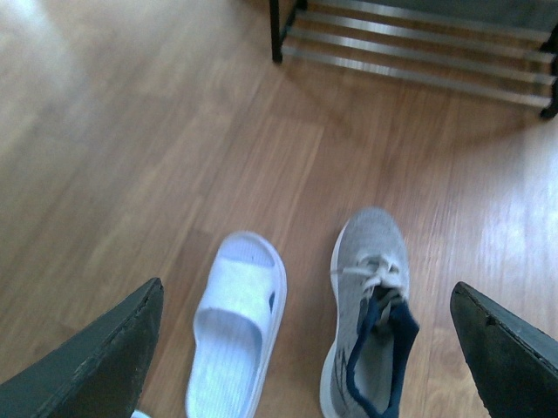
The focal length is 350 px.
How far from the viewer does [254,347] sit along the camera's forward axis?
412mm

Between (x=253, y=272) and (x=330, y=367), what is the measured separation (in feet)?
0.477

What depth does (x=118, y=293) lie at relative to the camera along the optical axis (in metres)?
0.481

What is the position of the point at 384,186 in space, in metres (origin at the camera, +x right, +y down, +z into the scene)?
(0.164, -0.041, 0.537)

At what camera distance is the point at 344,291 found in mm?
404

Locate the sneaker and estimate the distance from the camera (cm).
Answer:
(371,262), 40.3 cm

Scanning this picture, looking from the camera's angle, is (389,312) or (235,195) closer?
(389,312)

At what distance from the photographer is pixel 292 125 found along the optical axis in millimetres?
601

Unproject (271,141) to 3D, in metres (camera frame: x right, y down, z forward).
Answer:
(-0.013, -0.122, 0.589)

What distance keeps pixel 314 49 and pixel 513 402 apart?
715 millimetres

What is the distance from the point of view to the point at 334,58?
26.40 inches

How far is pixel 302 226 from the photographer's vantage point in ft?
1.684

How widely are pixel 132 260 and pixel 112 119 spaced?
0.961 ft

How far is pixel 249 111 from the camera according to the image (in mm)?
625

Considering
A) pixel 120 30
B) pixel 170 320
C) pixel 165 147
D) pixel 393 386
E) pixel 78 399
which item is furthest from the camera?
pixel 120 30

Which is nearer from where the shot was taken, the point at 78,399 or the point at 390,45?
the point at 78,399

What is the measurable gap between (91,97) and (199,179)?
1.008ft

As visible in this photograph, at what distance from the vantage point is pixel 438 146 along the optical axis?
56.9 cm
